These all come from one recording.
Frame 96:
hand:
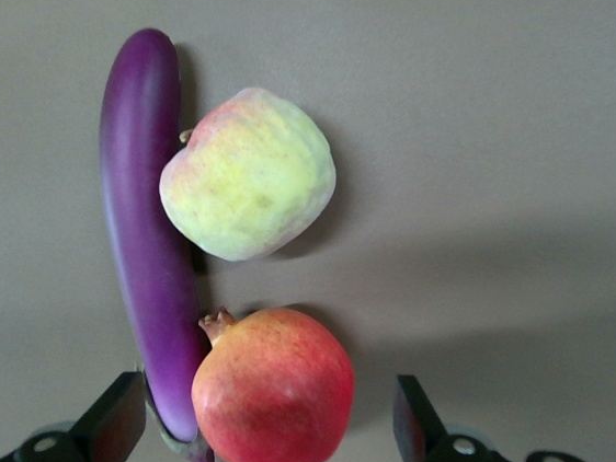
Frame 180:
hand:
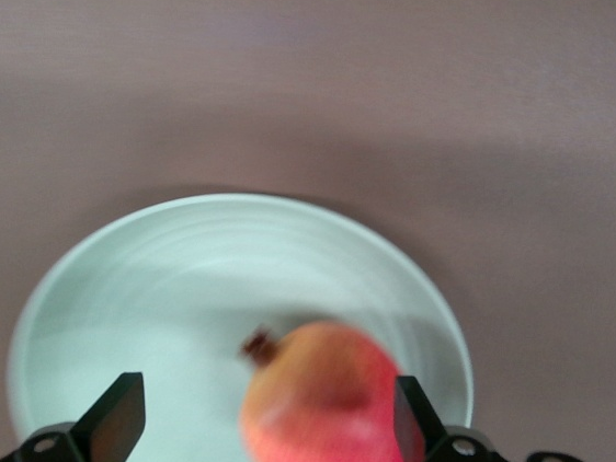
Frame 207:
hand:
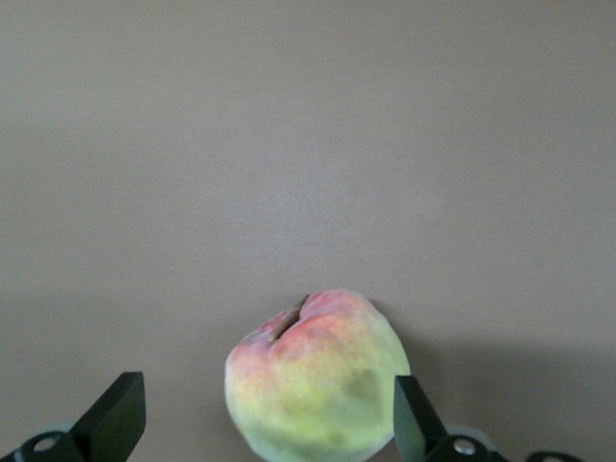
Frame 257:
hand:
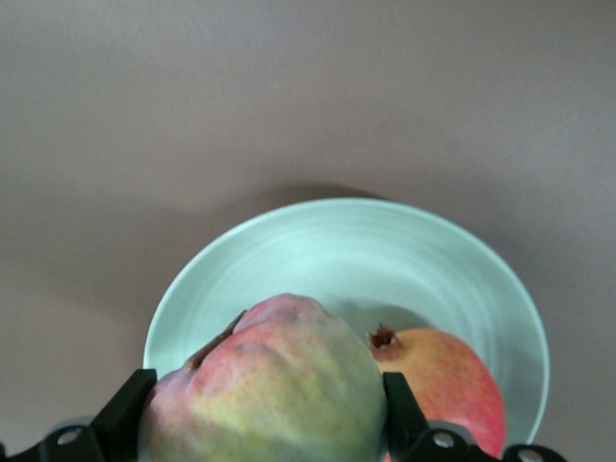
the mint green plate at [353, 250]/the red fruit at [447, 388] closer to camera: the red fruit
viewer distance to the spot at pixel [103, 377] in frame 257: 27.3 centimetres
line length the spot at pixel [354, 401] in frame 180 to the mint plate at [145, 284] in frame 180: 11.7 centimetres
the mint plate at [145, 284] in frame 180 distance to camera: 21.2 centimetres
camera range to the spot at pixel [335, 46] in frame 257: 21.3 centimetres
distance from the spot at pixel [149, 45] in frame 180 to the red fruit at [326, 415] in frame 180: 17.6 centimetres
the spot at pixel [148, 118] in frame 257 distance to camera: 22.5 centimetres
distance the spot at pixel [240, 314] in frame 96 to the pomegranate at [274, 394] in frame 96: 7.9 centimetres
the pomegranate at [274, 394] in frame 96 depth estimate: 17.4 centimetres
